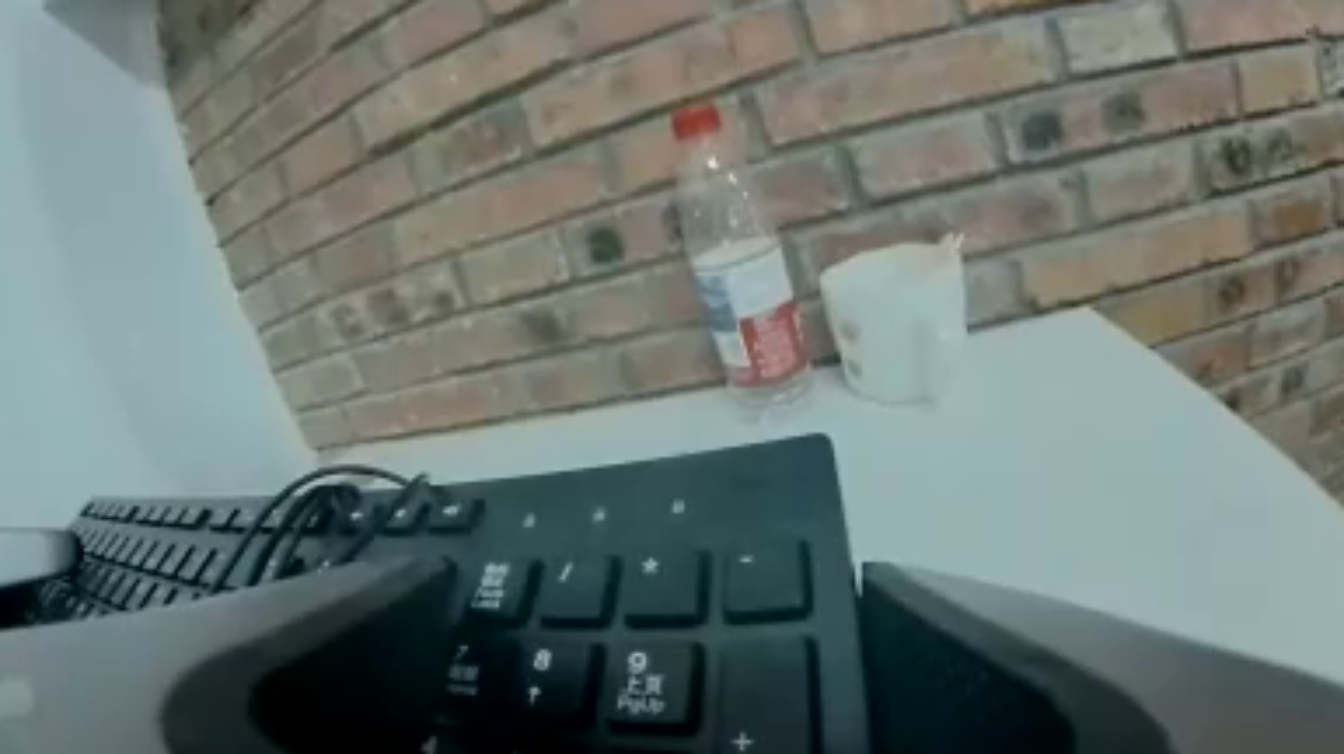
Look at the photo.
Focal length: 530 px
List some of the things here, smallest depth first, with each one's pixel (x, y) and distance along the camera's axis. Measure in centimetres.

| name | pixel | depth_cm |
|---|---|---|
| white cup | [895, 312] | 31.4 |
| plastic bottle | [738, 260] | 33.5 |

